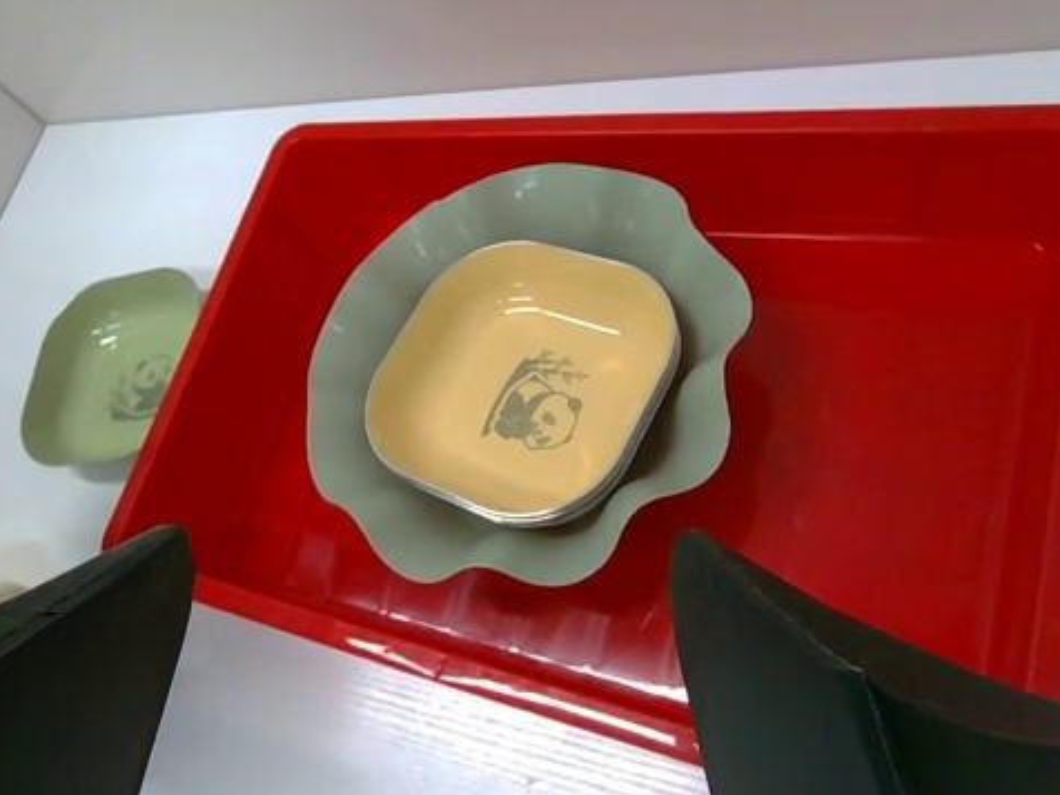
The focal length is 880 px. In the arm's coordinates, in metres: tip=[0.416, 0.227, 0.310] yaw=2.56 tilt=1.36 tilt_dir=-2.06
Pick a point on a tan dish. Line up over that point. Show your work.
Tan dish: pixel (522, 381)
Spot straight below the gripper: (719, 751)
Offset right in the picture ≈ -0.070 m
Offset up in the picture ≈ 0.181 m
Picture right, in the arm's axes = (cos(yaw), sin(yaw)) = (cos(2.56), sin(2.56)) = (-0.836, 0.549)
Picture up, in the arm's axes = (-sin(yaw), cos(yaw)) = (-0.549, -0.836)
Move = offset right × picture right + offset up × picture up = -0.070 × (-0.836, 0.549) + 0.181 × (-0.549, -0.836) = (-0.041, -0.190) m
Target = tip + move = (0.416, 0.227) + (-0.041, -0.190) = (0.375, 0.037) m
Distance to move = √((-0.041)² + (-0.190)²) = 0.194 m
Already lined up (within 0.02 m)? 0.194 ≥ 0.02, so no
